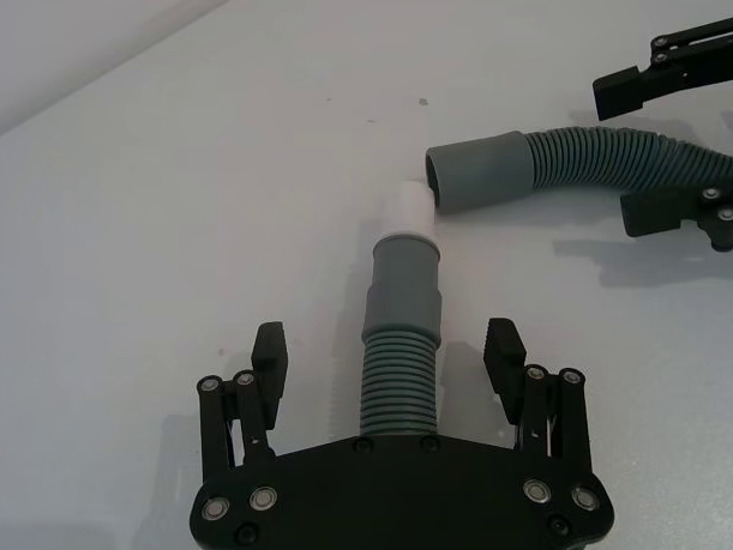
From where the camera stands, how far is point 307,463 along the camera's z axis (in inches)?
3.66

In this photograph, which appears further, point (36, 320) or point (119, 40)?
point (119, 40)

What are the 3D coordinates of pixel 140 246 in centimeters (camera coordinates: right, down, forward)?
(-9.2, -1.2, 19.4)

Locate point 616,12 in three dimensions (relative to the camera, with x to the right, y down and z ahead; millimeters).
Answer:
(154, -162, 290)

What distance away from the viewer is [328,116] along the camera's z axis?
0.230m

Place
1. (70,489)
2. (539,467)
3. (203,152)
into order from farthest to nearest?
(203,152), (70,489), (539,467)

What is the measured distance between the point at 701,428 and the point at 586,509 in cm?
8.2

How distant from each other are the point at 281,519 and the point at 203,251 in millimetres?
131

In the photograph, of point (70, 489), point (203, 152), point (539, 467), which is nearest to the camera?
point (539, 467)

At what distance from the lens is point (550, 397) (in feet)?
0.408

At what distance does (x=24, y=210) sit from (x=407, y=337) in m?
0.182

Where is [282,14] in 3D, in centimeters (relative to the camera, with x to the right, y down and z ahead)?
(-4.9, -15.3, 27.7)

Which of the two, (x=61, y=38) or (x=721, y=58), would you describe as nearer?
(x=721, y=58)

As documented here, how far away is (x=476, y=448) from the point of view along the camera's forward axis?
97 millimetres

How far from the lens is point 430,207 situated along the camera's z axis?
17.2 cm

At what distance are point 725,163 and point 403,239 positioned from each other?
0.398 ft

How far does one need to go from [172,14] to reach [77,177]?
0.135 meters

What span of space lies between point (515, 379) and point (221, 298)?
110 mm

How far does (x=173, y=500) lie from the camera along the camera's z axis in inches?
5.67

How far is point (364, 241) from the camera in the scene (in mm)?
191

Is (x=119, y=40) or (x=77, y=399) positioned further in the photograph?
(x=119, y=40)

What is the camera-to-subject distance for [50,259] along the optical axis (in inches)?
7.59

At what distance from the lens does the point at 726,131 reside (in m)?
0.224
